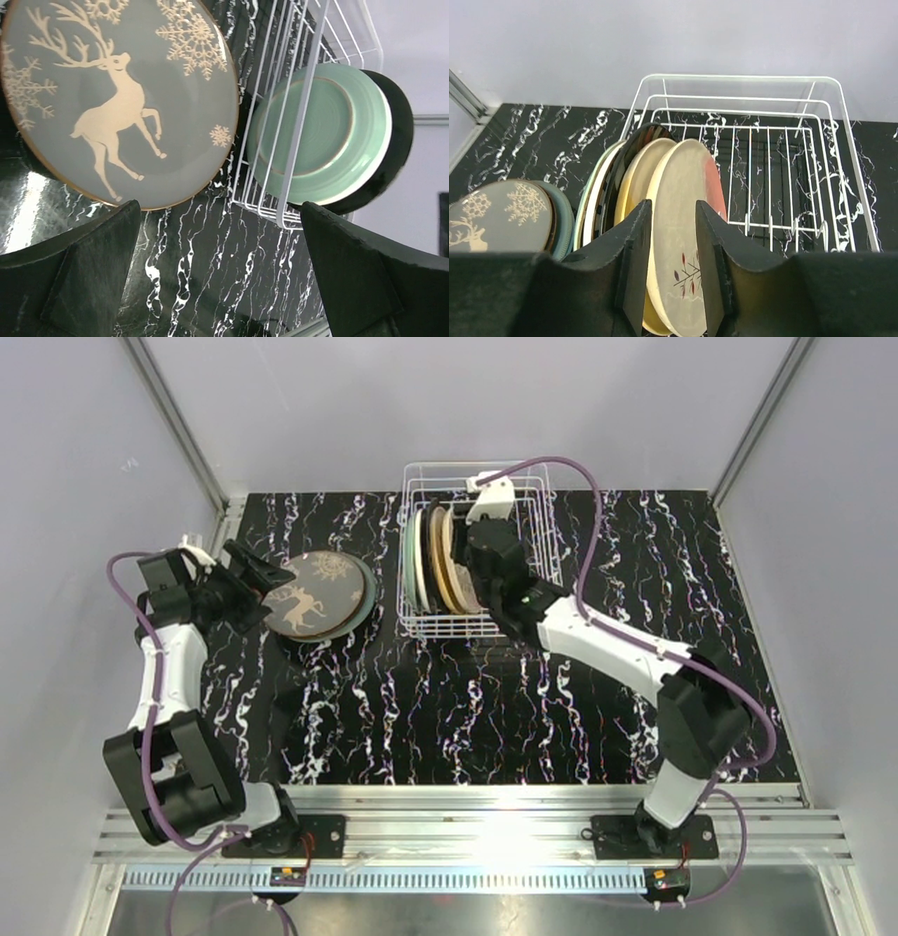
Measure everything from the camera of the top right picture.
(1) How long would a straight line from pixel column 781, row 214 to the cream plate seen at column 640, row 173 be, in millimeters?
Solution: 269mm
(2) Range to the cream plate seen at column 640, row 173, in millimeters?
Solution: 247mm
(3) At what distance from the camera does the pink-tinted plate seen at column 684, row 189 appear, in millimeters?
Solution: 289mm
(4) Quick one: depth of the pale green plate seen at column 582, row 211, in millimeters?
Solution: 233mm
(5) Between the dark plate seen at column 640, row 137 and pixel column 459, row 103, which is at greater depth?
Solution: Pixel column 459, row 103
(6) Tell me the distance between the camera and pixel column 579, row 46. (Unit: millimeters)
Solution: 479mm
(7) Please determine whether pixel column 781, row 214 is closer to the camera than pixel column 596, row 169. Return a boolean.
Solution: False
(8) pixel column 614, row 175 further than 100mm from cam
Return a boolean.
Solution: True
